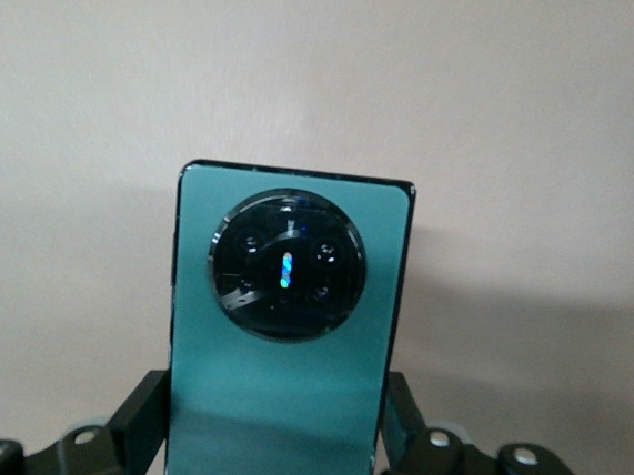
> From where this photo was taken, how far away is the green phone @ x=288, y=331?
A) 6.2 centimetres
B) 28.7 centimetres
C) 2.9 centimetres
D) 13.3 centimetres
D
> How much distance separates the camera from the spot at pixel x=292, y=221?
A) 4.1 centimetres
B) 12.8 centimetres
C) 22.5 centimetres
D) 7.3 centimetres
B
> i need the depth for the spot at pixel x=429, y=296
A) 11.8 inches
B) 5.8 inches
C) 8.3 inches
C
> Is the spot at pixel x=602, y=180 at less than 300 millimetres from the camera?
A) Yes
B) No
A
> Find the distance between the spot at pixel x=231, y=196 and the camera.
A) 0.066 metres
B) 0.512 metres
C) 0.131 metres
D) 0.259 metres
C
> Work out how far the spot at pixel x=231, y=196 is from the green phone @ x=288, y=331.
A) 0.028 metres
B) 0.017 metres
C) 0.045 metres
C
